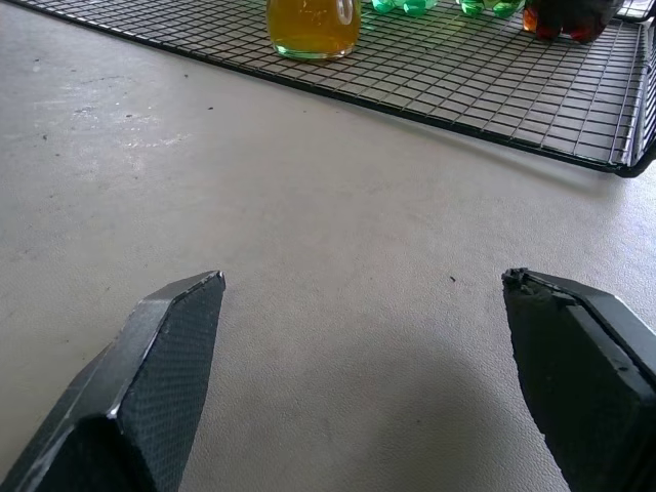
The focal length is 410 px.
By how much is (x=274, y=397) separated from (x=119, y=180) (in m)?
0.117

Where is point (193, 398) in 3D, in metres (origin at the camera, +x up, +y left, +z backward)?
(-0.029, 0.025, -0.078)

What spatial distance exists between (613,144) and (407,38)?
0.598ft

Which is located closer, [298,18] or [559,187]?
[559,187]

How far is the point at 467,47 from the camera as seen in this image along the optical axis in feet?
0.976

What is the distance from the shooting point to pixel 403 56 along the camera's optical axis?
279 mm

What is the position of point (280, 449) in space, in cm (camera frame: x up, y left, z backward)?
(-4.4, 0.9, -8.7)

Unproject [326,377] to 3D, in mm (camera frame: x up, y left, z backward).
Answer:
(-33, -1, -101)

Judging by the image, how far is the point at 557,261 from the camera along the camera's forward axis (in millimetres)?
132

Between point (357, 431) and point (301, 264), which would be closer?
point (357, 431)

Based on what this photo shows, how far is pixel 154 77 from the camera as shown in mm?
248

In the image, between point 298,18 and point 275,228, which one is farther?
point 298,18

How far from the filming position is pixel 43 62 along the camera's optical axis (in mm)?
262

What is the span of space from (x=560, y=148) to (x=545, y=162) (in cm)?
1.5

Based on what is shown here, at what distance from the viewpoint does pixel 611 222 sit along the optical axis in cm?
14.8

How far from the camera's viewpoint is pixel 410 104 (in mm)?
220

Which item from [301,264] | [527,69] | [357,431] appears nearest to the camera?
[357,431]

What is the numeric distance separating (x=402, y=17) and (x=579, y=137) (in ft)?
0.749

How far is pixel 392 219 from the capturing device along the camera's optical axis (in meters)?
0.149

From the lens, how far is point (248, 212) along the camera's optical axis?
15.1cm

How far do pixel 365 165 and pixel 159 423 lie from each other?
0.447 feet

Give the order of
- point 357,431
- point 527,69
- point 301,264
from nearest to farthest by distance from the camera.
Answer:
point 357,431
point 301,264
point 527,69

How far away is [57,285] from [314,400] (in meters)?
0.085
